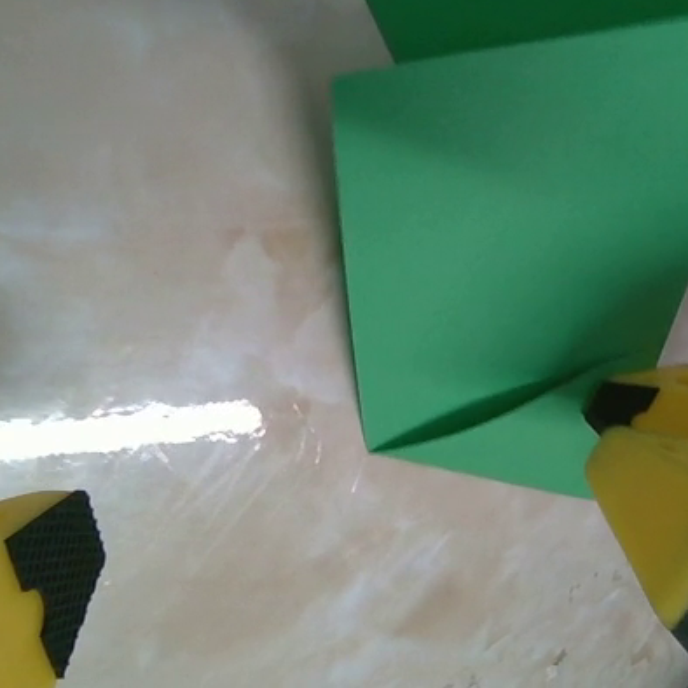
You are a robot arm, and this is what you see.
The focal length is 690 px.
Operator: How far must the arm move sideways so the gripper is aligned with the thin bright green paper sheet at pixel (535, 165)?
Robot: right: 2.1 centimetres
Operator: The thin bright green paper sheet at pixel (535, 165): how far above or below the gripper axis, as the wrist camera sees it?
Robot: up: 3.3 centimetres
